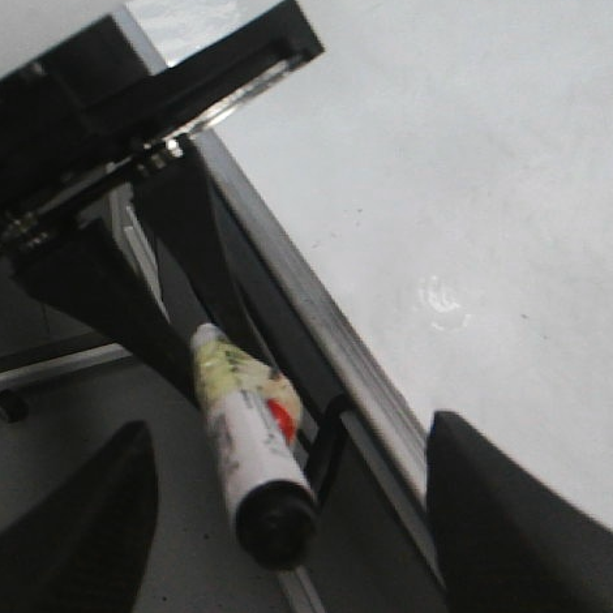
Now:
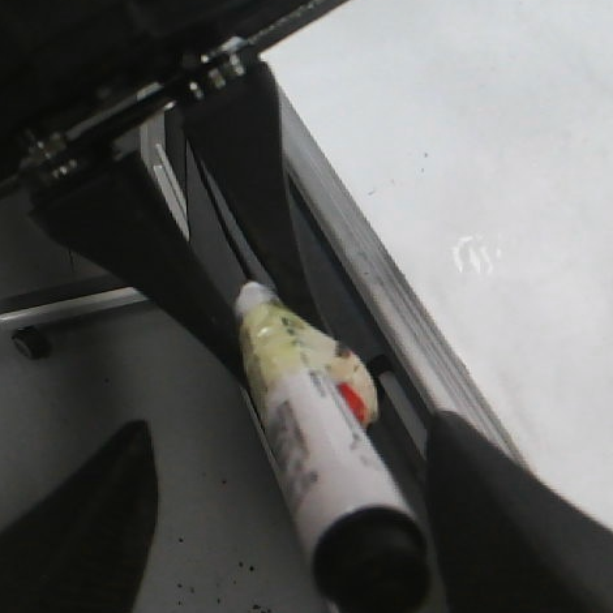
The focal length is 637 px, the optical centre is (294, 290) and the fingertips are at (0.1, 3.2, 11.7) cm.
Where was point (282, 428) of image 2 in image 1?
[218, 434]
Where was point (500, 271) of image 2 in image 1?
[427, 310]
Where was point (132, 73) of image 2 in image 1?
[89, 160]
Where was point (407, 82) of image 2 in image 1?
[340, 148]
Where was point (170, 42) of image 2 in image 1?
[117, 135]
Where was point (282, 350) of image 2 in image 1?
[222, 375]
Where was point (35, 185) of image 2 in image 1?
[15, 253]
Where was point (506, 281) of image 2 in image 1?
[433, 318]
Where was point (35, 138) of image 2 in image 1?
[13, 217]
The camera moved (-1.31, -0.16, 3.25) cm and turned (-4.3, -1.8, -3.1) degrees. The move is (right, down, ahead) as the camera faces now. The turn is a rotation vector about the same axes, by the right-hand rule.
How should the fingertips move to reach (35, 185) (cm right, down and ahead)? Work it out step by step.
In image 1: (15, 253)
Lens distortion: small
Without the rotation = (15, 253) rotated by (4.3, 1.8, 3.1) degrees = (40, 191)
Parallax in y = 191 − 185 = 6 px, too small to triangulate
Depth by eye ≈ 13.3 cm
Right of the camera = (x − centre x) × depth / focal length = (35 − 294) × 13.3 / 637 = -5.4 cm
Down from the camera = (y − centre y) × depth / focal length = (185 − 290) × 13.3 / 637 = -2.2 cm
From the fingertips = (right, down, depth) − fingertips = (-5.4, -2.2, 13.3) − (0.1, 3.2, 11.7) = (-5.5, -5.4, 1.6) cm
Between the fingers? no
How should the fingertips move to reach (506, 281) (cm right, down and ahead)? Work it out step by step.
In image 1: (433, 318)
Lens distortion: small
Without the rotation = (433, 318) rotated by (4.3, 1.8, 3.1) degrees = (454, 278)
Parallax in x = 454 − 506 = -52 px
Pixels from centre = 454 − 294 = 160 px
Depth = (focal length × move right − pixels from centre × move ahead) / parallax = (637 × (-1.31) − 160 × 3.25) / (-52) = (-834.47 − 520) / (-52) = -1354.47 / (-52) = 26.0 cm
Right of the camera = (x − centre x) × depth / focal length = (506 − 294) × 26.0 / 637 = 8.7 cm
Down from the camera = (y − centre y) × depth / focal length = (281 − 290) × 26.0 / 637 = -0.4 cm
From the fingertips = (right, down, depth) − fingertips = (8.7, -0.4, 26.0) − (0.1, 3.2, 11.7) = (8.6, -3.6, 14.3) cm
Between the fingers? no
